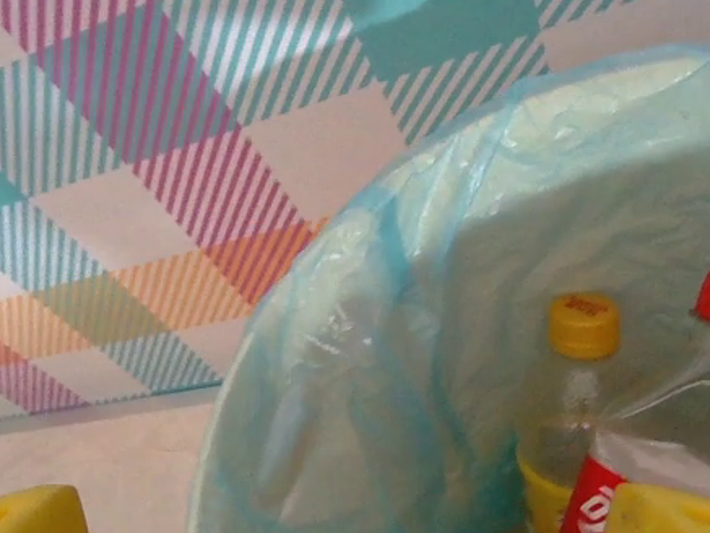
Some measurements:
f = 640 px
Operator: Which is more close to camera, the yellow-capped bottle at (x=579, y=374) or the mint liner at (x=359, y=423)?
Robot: The mint liner is the nearer one.
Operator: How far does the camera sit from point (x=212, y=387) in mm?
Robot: That's 626 mm.
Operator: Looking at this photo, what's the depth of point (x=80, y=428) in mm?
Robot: The depth is 645 mm.
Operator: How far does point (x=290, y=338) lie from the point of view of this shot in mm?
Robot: Looks like 210 mm.
